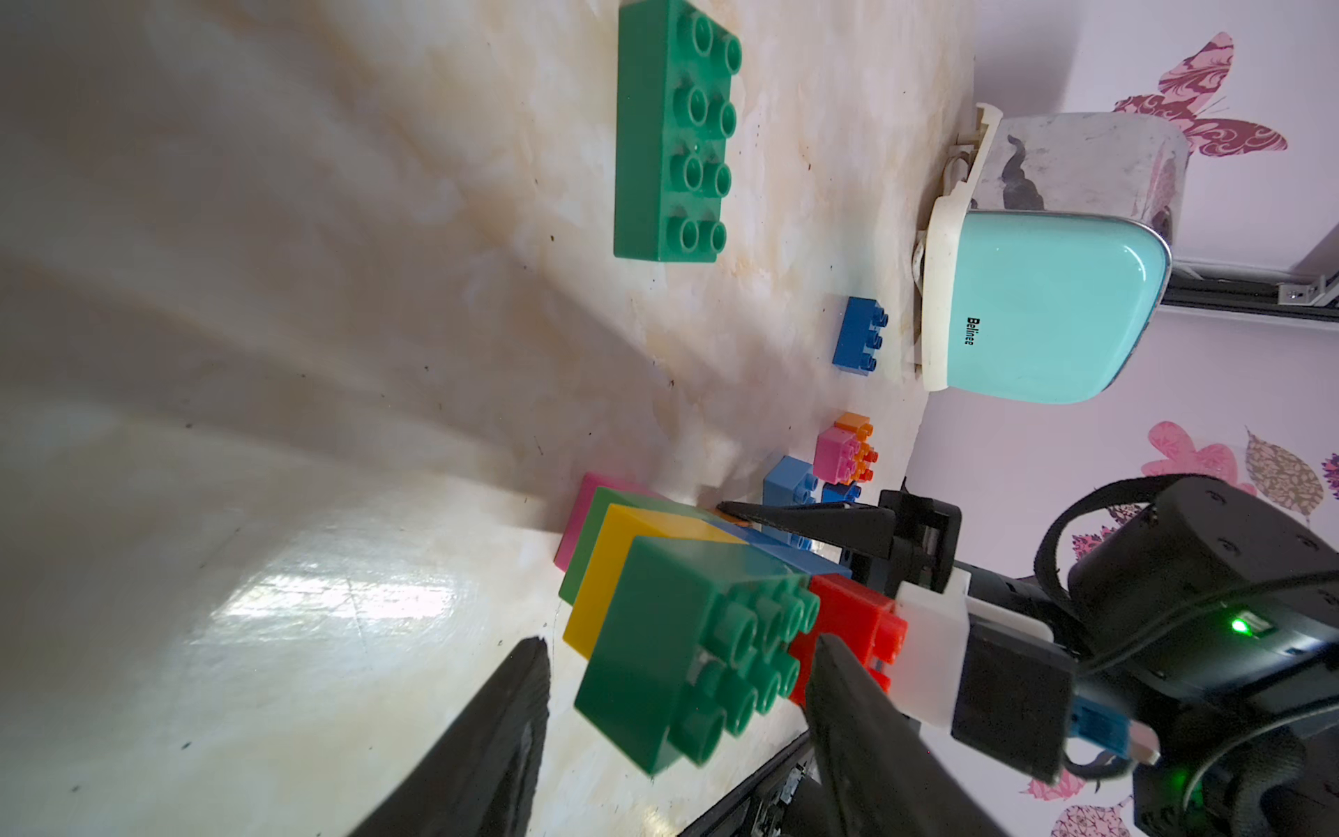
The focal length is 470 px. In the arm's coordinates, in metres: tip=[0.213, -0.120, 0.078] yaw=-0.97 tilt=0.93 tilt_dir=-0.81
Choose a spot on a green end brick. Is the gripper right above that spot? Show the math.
Green end brick: pixel (681, 56)
Spot straight below the gripper: (489, 544)
Offset right in the image ~ 0.060 m
Offset up in the image ~ 0.119 m
Image right, in the arm's axes = (cos(yaw), sin(yaw)) = (cos(-0.97), sin(-0.97)) = (0.565, -0.825)
Image up, in the arm's axes = (-sin(yaw), cos(yaw)) = (0.825, 0.565)
Move = offset right * image right + offset up * image up = 0.060 * (0.565, -0.825) + 0.119 * (0.825, 0.565) = (0.132, 0.018) m
Target = tip + move = (0.213, -0.120) + (0.132, 0.018) = (0.345, -0.102) m
Length of the move = sqrt(0.132**2 + 0.018**2) = 0.133 m
Lined up (within 0.02 m)? 0.133 >= 0.02, so no
